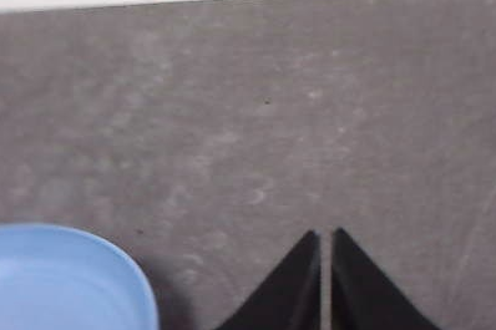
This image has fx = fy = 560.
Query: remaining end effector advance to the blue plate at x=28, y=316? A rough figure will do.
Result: Something like 12 cm.
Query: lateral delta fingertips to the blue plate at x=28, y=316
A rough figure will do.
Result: 15 cm left, roughly.
